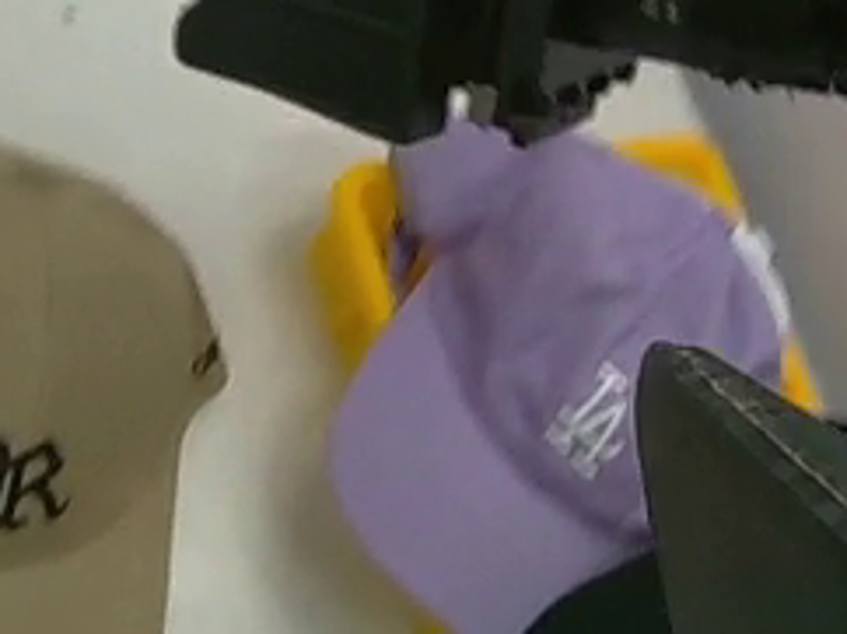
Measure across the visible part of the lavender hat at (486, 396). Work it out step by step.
Actual size ≈ 20.1 cm
Edges: (370, 548), (656, 176)
Size in the image = √((656 - 370)² + (548 - 176)²) = 469 px
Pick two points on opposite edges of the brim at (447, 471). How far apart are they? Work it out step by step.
Actual size ≈ 12.4 cm
Edges: (364, 365), (550, 602)
Size in the image = √((550 - 364)² + (602 - 365)²) = 301 px
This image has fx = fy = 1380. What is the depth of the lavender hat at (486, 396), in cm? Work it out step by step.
Distance from the camera = focal length · actual size / size in the image = 1380 · 20.1 / 469 = 59.1 cm
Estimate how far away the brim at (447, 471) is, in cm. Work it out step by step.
Distance from the camera = focal length · actual size / size in the image = 1380 · 12.4 / 301 = 56.9 cm
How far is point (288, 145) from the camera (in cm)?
69.6
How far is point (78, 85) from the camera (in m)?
0.653
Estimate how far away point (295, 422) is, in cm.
63.7
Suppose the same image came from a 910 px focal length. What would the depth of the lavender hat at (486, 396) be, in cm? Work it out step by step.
Distance from the camera = focal length · actual size / size in the image = 910 · 20.1 / 469 = 39.0 cm
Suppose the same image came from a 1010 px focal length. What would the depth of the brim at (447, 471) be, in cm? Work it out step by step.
Distance from the camera = focal length · actual size / size in the image = 1010 · 12.4 / 301 = 41.6 cm
